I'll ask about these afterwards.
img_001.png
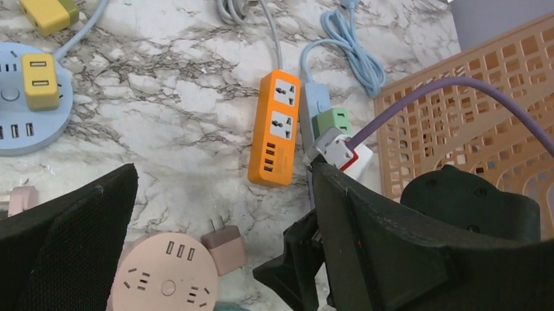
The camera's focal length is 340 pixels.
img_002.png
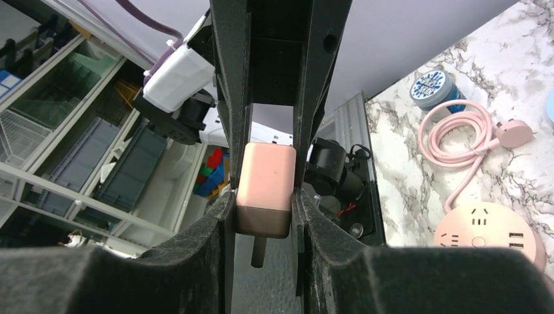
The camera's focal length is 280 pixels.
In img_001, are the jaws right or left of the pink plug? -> right
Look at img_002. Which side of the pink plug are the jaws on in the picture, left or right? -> left
